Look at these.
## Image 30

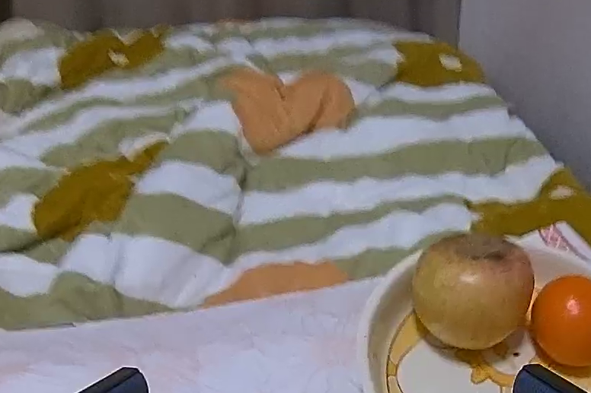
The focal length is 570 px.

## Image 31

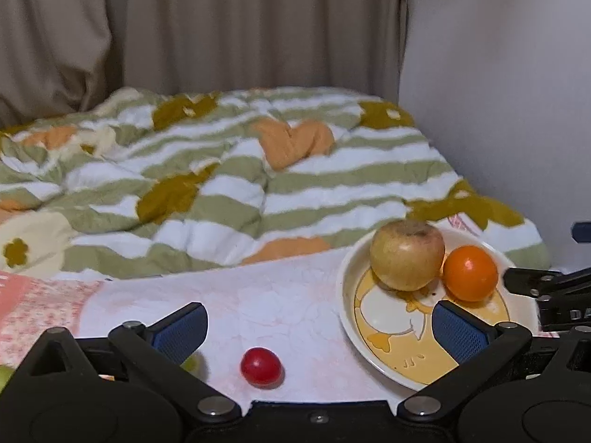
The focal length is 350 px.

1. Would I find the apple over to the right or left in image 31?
right
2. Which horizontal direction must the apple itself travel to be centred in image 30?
left
